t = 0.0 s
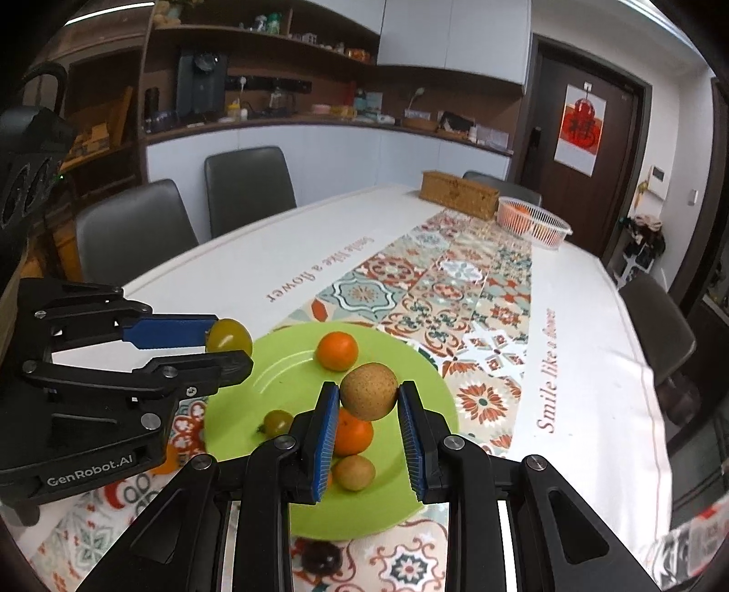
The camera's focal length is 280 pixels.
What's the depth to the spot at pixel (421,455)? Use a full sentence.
The spot at pixel (421,455) lies at roughly 0.077 m from the camera.

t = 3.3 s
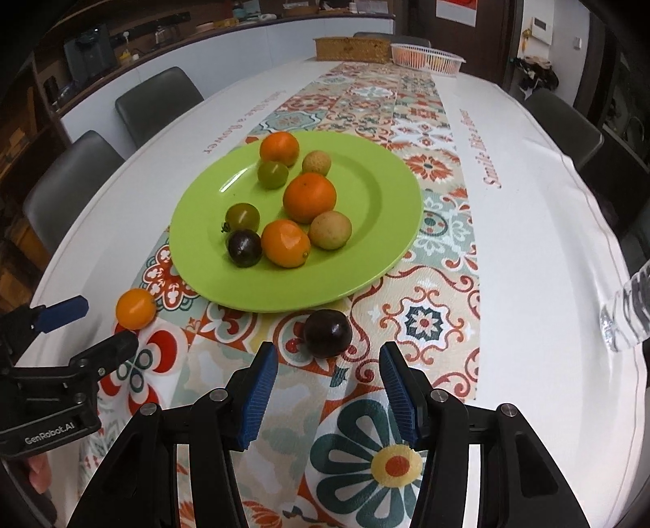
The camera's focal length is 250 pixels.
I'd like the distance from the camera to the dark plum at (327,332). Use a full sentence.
The distance from the camera to the dark plum at (327,332) comes out to 0.135 m.

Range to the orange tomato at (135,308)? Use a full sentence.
Judging by eye, the orange tomato at (135,308) is 0.147 m from the camera.

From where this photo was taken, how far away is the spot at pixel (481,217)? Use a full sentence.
From the lens, the spot at pixel (481,217) is about 0.203 m away.

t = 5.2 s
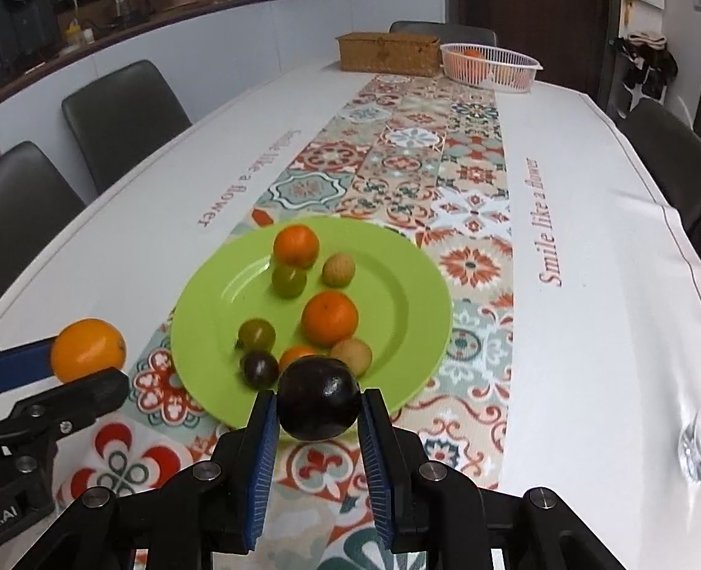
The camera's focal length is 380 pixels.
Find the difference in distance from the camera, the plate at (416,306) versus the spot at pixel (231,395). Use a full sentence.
Relative to the camera, the plate at (416,306) is deeper than the spot at pixel (231,395) by 0.052 m.

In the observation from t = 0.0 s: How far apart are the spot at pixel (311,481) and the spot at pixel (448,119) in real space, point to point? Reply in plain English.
Straight-line distance, the spot at pixel (311,481) to the spot at pixel (448,119): 2.197 m.

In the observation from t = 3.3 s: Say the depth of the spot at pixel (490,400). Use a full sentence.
The spot at pixel (490,400) lies at roughly 0.124 m from the camera.

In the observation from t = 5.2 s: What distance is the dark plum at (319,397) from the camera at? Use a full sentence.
The range from the camera to the dark plum at (319,397) is 0.110 m.

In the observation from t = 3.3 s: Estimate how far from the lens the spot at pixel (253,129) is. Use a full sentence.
Looking through the camera, the spot at pixel (253,129) is about 0.322 m away.

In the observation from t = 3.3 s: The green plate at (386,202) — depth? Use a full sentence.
The estimated depth of the green plate at (386,202) from the camera is 0.194 m.

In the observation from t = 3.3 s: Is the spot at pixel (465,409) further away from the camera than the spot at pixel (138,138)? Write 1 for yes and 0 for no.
0

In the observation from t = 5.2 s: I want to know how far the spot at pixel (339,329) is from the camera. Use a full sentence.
The distance from the camera to the spot at pixel (339,329) is 0.260 m.

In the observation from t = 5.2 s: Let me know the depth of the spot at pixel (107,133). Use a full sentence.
The distance between the lens and the spot at pixel (107,133) is 0.841 m.

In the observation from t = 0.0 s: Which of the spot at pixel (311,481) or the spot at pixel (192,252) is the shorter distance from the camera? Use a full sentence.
Comparing how far the spot at pixel (311,481) and the spot at pixel (192,252) are from the camera, the nearer is the spot at pixel (311,481).

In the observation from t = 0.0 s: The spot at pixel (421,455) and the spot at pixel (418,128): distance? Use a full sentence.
The spot at pixel (418,128) lies at a distance from the spot at pixel (421,455) of about 2.108 m.

